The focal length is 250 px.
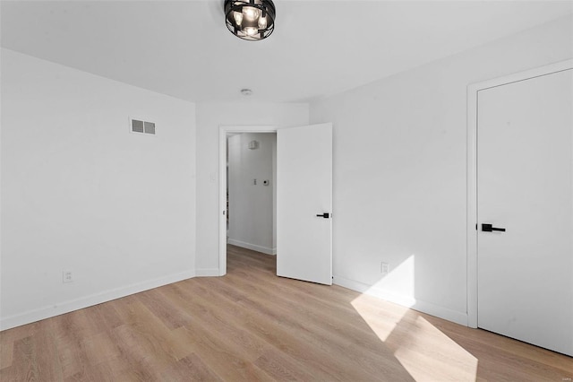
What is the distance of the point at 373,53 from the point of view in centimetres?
237

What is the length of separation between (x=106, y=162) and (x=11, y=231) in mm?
992

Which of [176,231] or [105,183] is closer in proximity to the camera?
[105,183]

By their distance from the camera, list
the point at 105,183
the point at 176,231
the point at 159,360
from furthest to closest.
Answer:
the point at 176,231 → the point at 105,183 → the point at 159,360

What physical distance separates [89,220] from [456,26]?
12.7ft

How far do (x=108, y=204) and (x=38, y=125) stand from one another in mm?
963

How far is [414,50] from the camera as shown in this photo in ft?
7.63

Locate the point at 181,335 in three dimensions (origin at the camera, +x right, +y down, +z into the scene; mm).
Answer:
(-894, 1228, 2164)

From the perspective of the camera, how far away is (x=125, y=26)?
1.94 m

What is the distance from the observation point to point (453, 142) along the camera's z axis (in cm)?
241

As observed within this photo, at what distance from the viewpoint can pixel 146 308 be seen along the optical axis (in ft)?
8.78

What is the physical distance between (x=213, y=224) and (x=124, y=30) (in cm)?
241

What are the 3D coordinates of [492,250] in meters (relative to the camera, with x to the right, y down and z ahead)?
(1.79, 0.52, 2.21)

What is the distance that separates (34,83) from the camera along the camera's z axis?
240 cm

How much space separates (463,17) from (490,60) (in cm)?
60

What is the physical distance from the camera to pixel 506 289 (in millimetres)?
2143

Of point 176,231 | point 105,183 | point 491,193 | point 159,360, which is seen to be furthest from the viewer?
point 176,231

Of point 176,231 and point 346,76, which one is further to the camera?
point 176,231

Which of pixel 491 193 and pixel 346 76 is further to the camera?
pixel 346 76

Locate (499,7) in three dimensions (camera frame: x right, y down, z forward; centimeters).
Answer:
(149, -128, 178)

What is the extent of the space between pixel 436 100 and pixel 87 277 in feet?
13.2

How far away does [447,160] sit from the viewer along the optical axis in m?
2.45

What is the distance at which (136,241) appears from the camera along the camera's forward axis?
311cm
